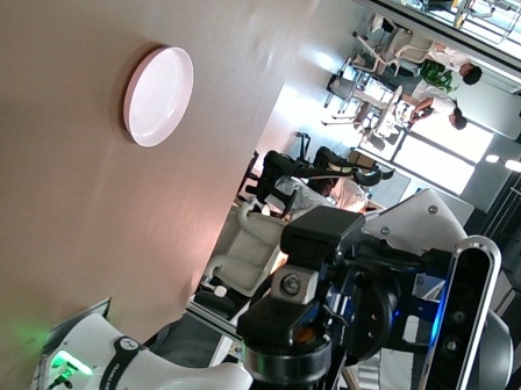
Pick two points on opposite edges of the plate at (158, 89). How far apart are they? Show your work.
Actual size ≈ 17.7 cm
Opposite edges: (141, 144), (173, 48)
Apparent size = √((173 − 141)² + (144 − 48)²) = 101 px
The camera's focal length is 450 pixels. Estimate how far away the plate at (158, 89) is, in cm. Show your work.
Distance = focal length × actual size ÷ apparent size = 450 × 17.7 ÷ 101 = 78.9 cm
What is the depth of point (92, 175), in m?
0.756
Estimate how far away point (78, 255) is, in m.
0.836
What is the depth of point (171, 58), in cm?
78.3
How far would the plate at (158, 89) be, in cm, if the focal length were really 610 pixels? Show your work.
Distance = focal length × actual size ÷ apparent size = 610 × 17.7 ÷ 101 = 106.9 cm
